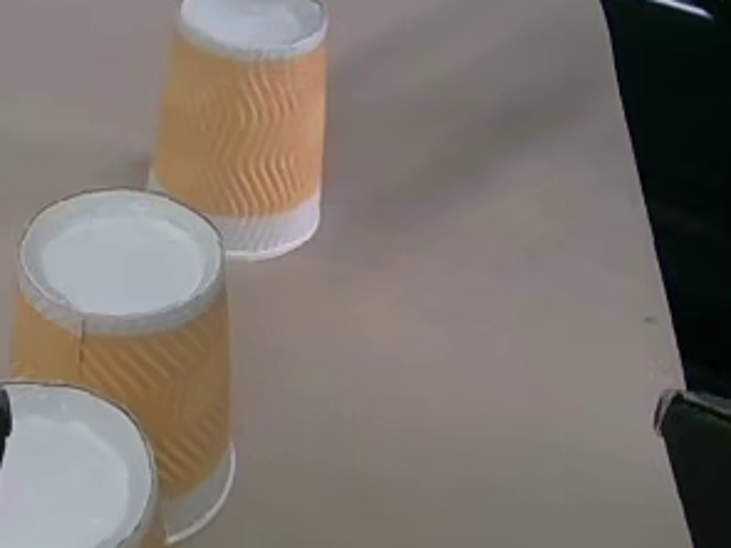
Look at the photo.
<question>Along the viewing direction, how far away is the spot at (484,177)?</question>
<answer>17.9 inches</answer>
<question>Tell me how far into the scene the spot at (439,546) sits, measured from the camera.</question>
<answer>11.6 inches</answer>
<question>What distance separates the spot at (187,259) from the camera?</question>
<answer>9.8 inches</answer>
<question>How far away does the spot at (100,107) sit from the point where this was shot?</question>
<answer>17.6 inches</answer>
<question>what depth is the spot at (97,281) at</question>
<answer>9.4 inches</answer>
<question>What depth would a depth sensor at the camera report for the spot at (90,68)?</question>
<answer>18.6 inches</answer>
